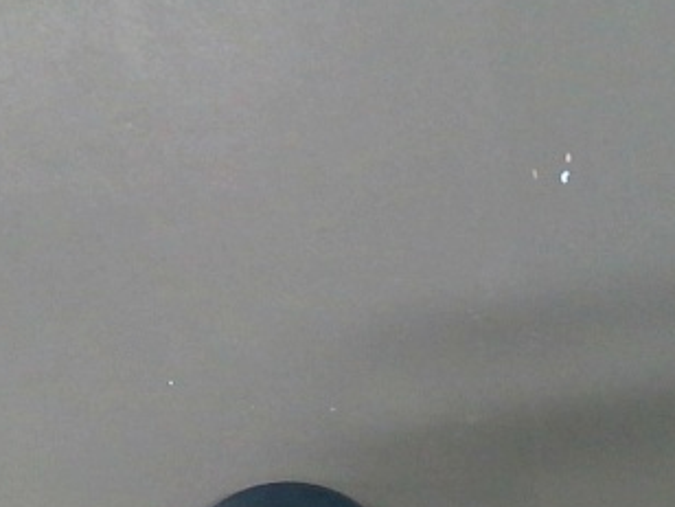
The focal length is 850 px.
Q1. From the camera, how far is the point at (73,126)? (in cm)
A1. about 54 cm

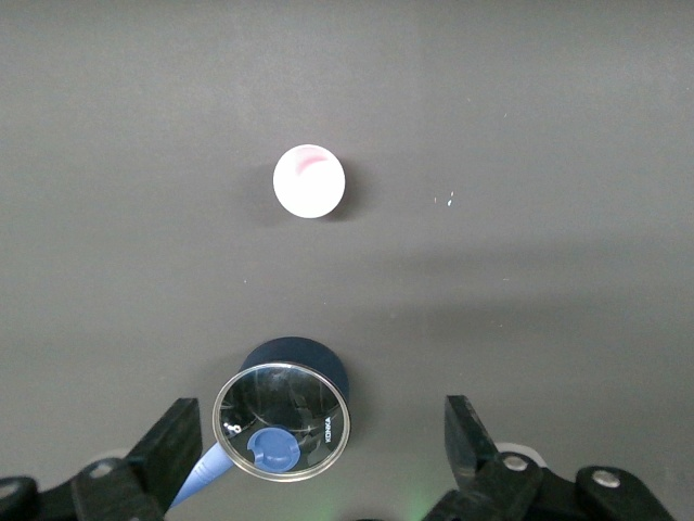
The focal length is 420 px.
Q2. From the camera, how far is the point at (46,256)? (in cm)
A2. about 56 cm

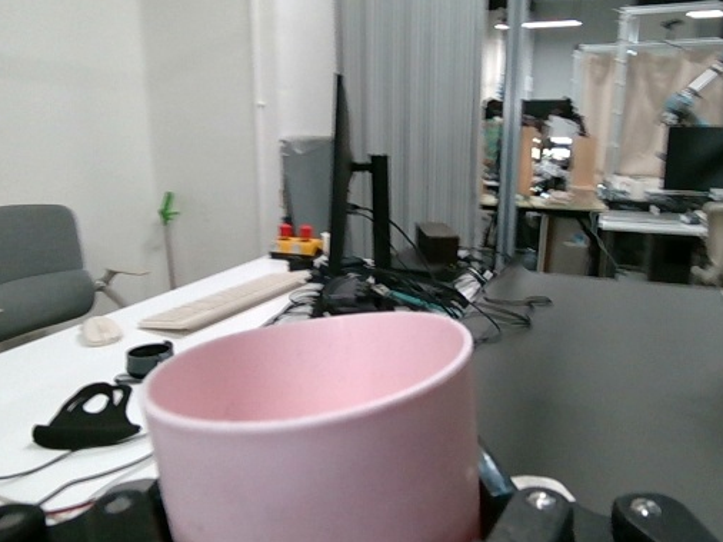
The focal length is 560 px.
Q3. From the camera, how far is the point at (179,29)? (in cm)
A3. about 247 cm

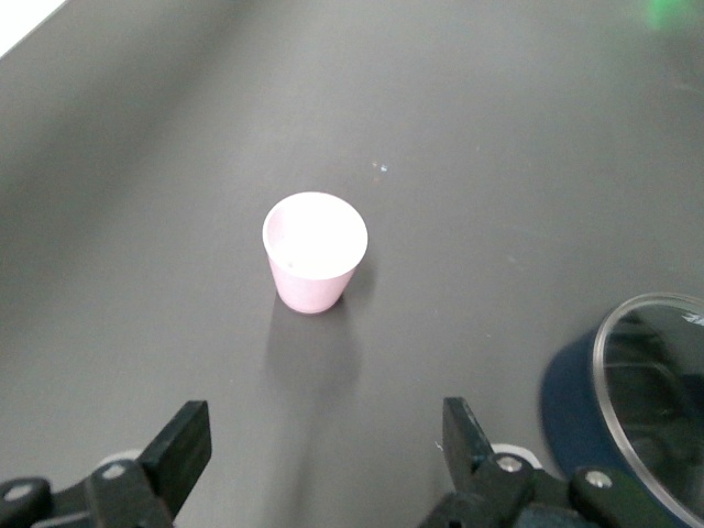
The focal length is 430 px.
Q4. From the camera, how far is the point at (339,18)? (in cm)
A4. about 60 cm

